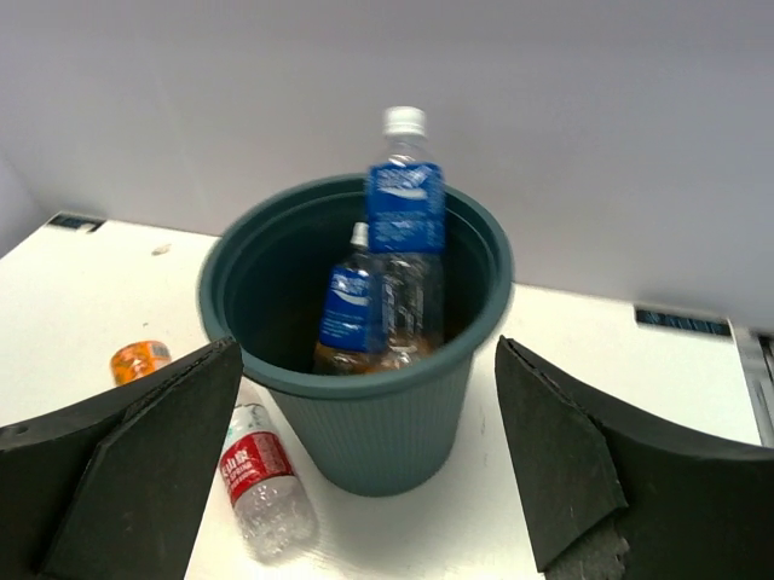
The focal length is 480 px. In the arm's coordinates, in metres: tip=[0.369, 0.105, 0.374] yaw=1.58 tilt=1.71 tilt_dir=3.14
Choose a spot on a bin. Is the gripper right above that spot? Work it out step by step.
Bin: at (364, 423)
Going straight down, the gripper lands: below the image
Offset right in the image ≈ -0.023 m
Offset up in the image ≈ 0.081 m
Image right, in the arm's axes = (cos(yaw), sin(yaw)) = (cos(1.58), sin(1.58)) = (-0.009, 1.000)
Image up, in the arm's axes = (-sin(yaw), cos(yaw)) = (-1.000, -0.009)
Move = offset right × image right + offset up × image up = -0.023 × (-0.009, 1.000) + 0.081 × (-1.000, -0.009) = (-0.081, -0.024) m
Goal = tip + move = (0.369, 0.105) + (-0.081, -0.024) = (0.288, 0.081) m
Distance to move = √((-0.081)² + (-0.024)²) = 0.084 m
Lined up (within 0.02 m)? 0.084 ≥ 0.02, so no
